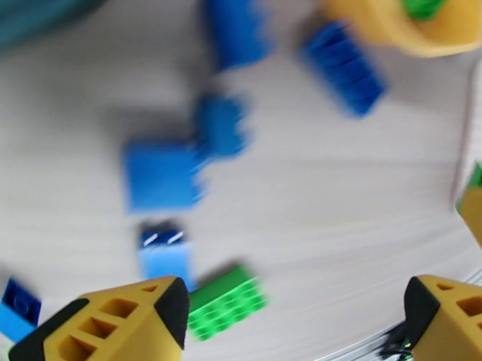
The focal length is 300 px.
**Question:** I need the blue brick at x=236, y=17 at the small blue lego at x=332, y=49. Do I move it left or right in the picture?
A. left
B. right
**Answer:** B

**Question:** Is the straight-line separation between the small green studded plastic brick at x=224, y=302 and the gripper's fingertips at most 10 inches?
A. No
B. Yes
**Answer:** B

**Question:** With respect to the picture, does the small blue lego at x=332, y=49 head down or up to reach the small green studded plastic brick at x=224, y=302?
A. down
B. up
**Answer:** A

